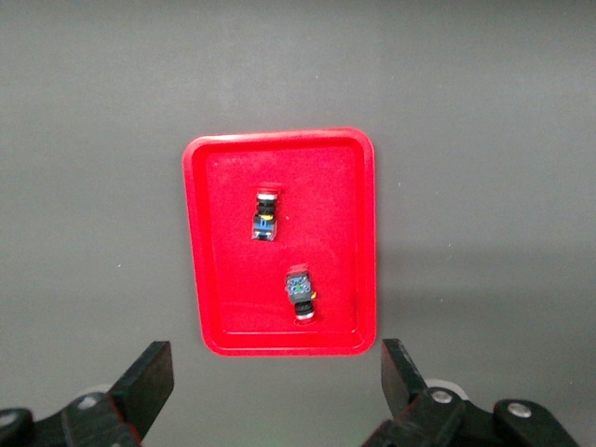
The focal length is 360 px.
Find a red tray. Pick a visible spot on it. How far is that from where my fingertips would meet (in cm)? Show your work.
Where the fingertips would meet: at (278, 364), depth ≈ 16.4 cm
Red tray: at (319, 169), depth ≈ 52.3 cm
Ahead = object depth − fingertip depth = 52.3 − 16.4 = 35.9 cm
Right of the fingertips ≈ 3.8 cm
Down from the fingertips ≈ -14.5 cm
Straight-line distance = √(ahead² + right² + down²) = √(35.9² + 3.8² + (-14.5)²) = 38.9 cm
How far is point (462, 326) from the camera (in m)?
0.554
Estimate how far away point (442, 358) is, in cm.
56.7
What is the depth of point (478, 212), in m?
0.519
